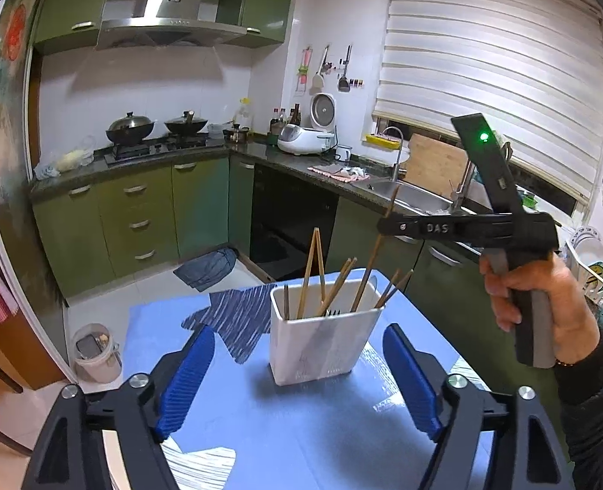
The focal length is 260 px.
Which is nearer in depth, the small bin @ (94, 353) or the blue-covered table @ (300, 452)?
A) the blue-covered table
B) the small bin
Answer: A)
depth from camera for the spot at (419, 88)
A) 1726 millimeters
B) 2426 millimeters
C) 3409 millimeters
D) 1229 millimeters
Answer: D)
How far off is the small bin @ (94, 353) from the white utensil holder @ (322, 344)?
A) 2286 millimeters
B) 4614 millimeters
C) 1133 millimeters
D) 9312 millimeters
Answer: C)
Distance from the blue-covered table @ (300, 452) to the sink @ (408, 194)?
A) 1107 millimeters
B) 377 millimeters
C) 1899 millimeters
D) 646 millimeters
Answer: A)
